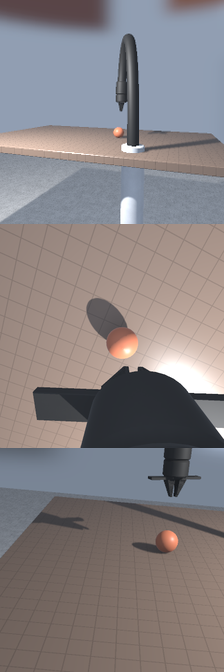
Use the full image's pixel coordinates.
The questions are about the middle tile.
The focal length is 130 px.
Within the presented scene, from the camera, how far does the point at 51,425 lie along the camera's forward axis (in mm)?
336

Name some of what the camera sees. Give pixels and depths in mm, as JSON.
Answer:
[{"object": "ball", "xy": [122, 342], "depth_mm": 212}]

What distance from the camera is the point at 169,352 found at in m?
0.275

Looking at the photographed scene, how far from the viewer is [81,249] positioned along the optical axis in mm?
226

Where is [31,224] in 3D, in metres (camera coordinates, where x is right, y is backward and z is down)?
(-0.129, -0.218, -0.178)

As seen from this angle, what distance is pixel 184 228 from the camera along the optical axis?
0.213m

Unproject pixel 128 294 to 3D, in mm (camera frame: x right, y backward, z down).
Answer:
(30, -244, -76)

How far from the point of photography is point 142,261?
228 millimetres

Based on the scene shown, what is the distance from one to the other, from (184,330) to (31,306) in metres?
0.294

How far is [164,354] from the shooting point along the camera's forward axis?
0.905 ft

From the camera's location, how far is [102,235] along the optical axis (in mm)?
219

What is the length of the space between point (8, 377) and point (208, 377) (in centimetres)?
43.7

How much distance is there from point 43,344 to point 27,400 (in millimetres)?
148

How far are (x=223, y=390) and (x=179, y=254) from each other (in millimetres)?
305

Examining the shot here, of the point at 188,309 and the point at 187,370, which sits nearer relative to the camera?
the point at 188,309

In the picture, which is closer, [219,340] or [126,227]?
[126,227]

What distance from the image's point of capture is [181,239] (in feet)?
0.715
